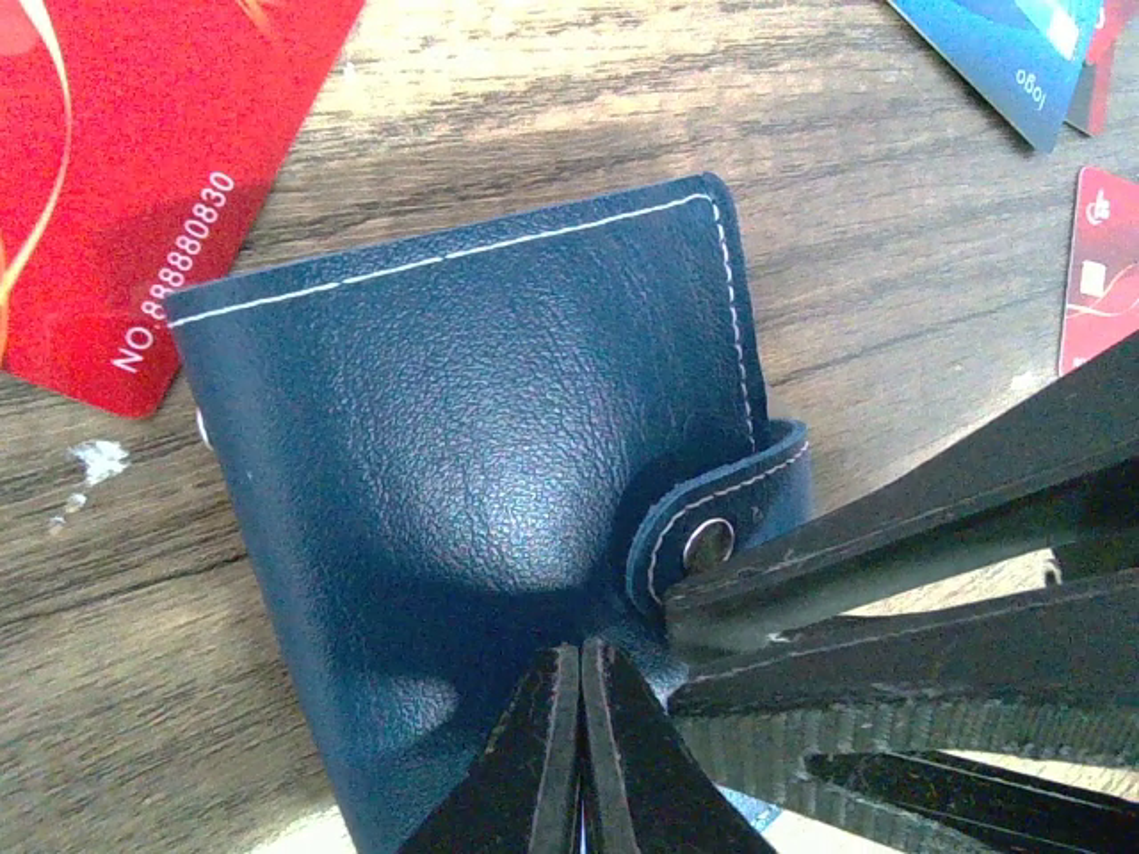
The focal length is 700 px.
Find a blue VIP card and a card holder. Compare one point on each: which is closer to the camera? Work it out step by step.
Blue VIP card: pixel (1018, 48), depth ~ 15.6 cm
Card holder: pixel (484, 427), depth ~ 8.6 cm
Comparison: 8.6 < 15.6
Closer to the camera: card holder
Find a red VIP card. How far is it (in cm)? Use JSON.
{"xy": [152, 114], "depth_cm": 8.3}
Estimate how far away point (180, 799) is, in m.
0.09
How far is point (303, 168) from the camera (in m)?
0.09
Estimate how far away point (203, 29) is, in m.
0.09
